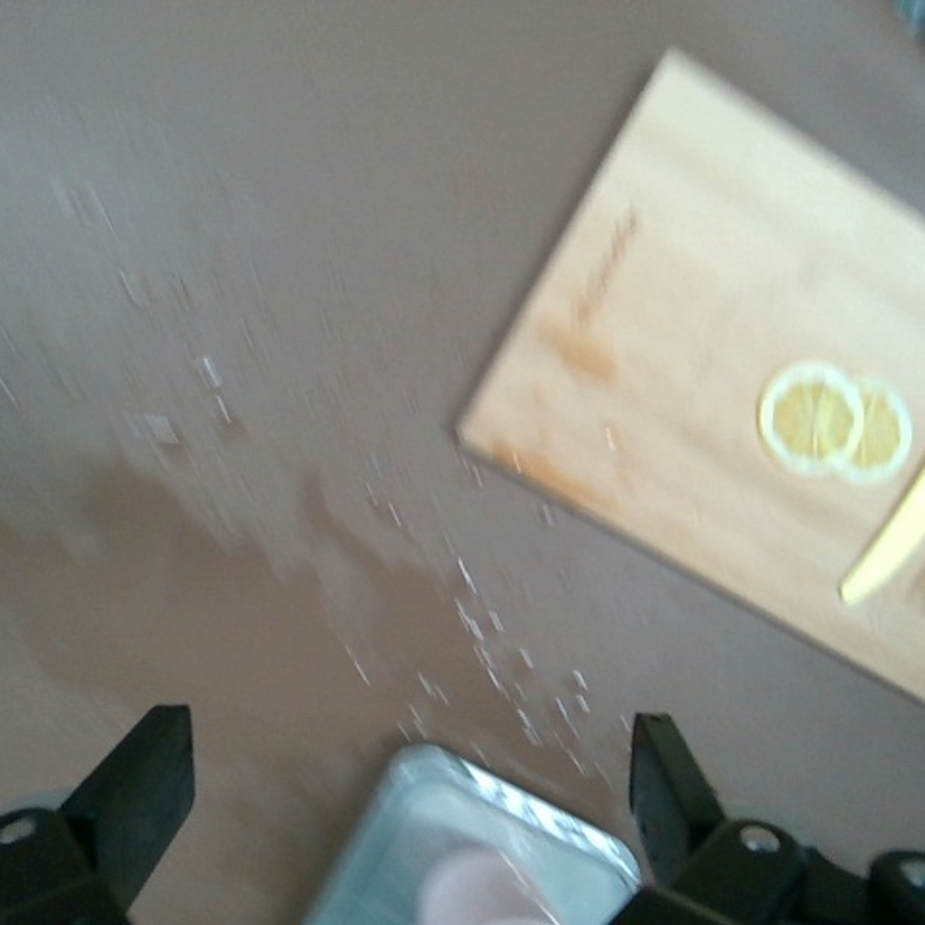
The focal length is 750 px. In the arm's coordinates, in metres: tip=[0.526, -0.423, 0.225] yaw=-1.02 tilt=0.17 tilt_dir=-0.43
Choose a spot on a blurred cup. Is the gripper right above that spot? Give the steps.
Blurred cup: at (482, 895)
Where the gripper would land: (378, 592)
Gap right in the image ≈ 0.042 m
Gap up in the image ≈ -0.125 m
Image right, in the arm's axes = (cos(yaw), sin(yaw)) = (cos(-1.02), sin(-1.02)) = (0.523, -0.852)
Image up, in the arm's axes = (-sin(yaw), cos(yaw)) = (0.852, 0.523)
Move = gap right × image right + gap up × image up = 0.042 × (0.523, -0.852) + (-0.125) × (0.852, 0.523) = (-0.085, -0.101) m
New position = tip + move = (0.526, -0.423) + (-0.085, -0.101) = (0.441, -0.524) m
Length of the move = √((-0.085)² + (-0.101)²) = 0.132 m
Lined up (within 0.02 m)? 0.132 ≥ 0.02, so no
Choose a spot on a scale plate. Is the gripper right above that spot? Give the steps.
Scale plate: at (417, 819)
Where the gripper would land: (378, 592)
Gap right in the image ≈ 0.016 m
Gap up in the image ≈ -0.107 m
Image right, in the arm's axes = (cos(yaw), sin(yaw)) = (cos(-1.02), sin(-1.02)) = (0.523, -0.852)
Image up, in the arm's axes = (-sin(yaw), cos(yaw)) = (0.852, 0.523)
Move = gap right × image right + gap up × image up = 0.016 × (0.523, -0.852) + (-0.107) × (0.852, 0.523) = (-0.083, -0.070) m
New position = tip + move = (0.526, -0.423) + (-0.083, -0.070) = (0.443, -0.493) m
Length of the move = √((-0.083)² + (-0.070)²) = 0.109 m
Lined up (within 0.02 m)? 0.109 ≥ 0.02, so no
